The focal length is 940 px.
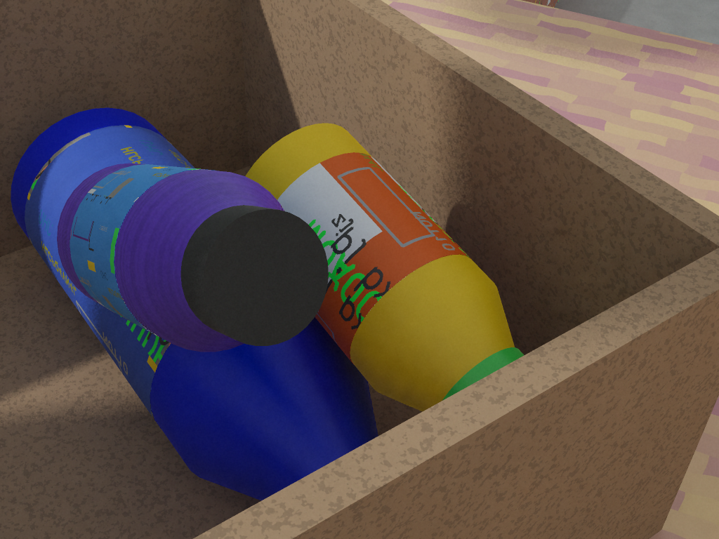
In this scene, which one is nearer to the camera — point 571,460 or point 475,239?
point 571,460

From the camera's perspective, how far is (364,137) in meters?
0.36

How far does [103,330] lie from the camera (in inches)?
12.39

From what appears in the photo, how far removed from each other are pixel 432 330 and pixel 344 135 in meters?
0.07

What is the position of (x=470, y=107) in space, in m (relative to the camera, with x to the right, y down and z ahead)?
(0.035, -0.051, 0.297)

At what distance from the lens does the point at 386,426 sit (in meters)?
0.34

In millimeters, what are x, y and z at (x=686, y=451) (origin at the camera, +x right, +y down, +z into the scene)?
(97, 54, 280)

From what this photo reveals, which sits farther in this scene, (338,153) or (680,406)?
(338,153)

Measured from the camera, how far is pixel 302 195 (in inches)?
10.71

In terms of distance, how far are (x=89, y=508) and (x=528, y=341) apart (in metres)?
0.15

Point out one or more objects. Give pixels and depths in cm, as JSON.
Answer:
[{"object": "bottle", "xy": [388, 271], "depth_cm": 25.5}]

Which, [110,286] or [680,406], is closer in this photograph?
[110,286]

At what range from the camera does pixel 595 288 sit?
28.0 centimetres

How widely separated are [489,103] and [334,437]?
0.364ft

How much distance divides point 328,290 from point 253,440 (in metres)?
0.05

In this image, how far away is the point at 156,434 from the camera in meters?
0.33

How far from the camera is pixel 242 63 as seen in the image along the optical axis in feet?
1.37

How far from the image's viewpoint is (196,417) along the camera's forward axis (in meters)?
0.28
